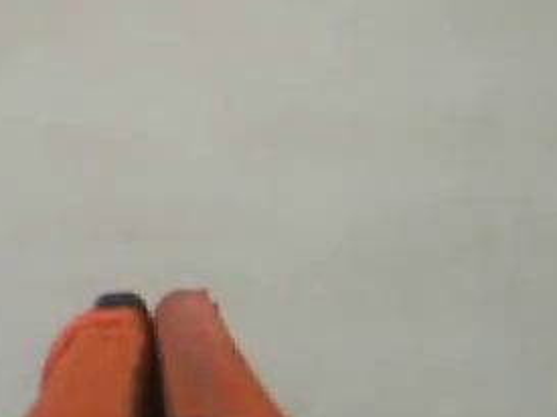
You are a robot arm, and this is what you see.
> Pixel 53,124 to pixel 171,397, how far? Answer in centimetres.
I'd say 37.6 cm.
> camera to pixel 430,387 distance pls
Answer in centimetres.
That's 39.8 cm.
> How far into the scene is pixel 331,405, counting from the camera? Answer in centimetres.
It's roughly 39.0 cm from the lens.
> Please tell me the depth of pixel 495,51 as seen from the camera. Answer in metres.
0.501 m or so.
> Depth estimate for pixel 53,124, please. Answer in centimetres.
It's about 45.5 cm away.
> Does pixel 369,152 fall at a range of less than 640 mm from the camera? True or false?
True
